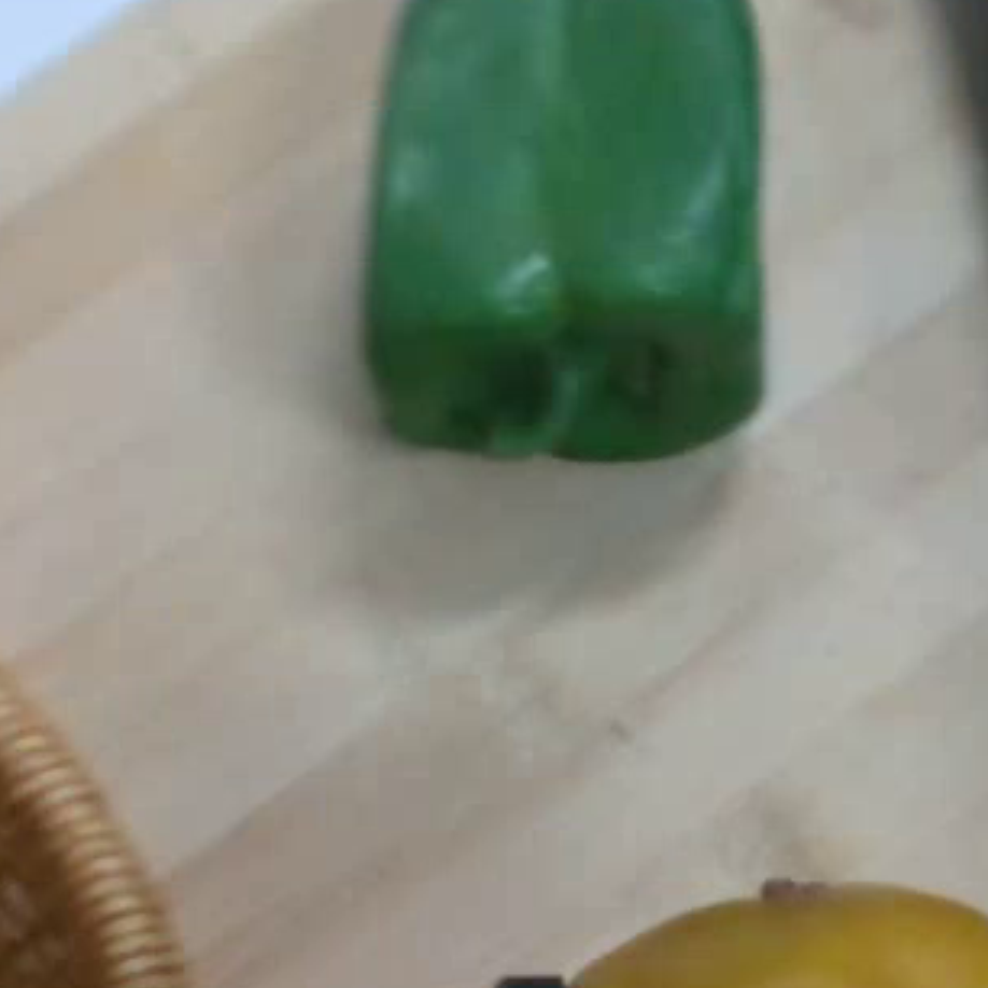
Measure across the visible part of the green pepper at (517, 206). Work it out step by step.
True size ~ 5.8 cm
Endpoints: (369, 206), (760, 206)
Size in the image = 760 - 369 = 391 px
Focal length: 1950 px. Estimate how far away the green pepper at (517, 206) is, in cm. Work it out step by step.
Distance = focal length * true size / size in the image = 1950 * 5.8 / 391 = 28.9 cm
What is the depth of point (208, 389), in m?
0.353
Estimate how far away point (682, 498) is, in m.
0.343
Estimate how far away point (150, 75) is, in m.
0.367
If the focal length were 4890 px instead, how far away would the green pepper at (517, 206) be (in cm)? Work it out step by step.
Distance = focal length * true size / size in the image = 4890 * 5.8 / 391 = 72.5 cm
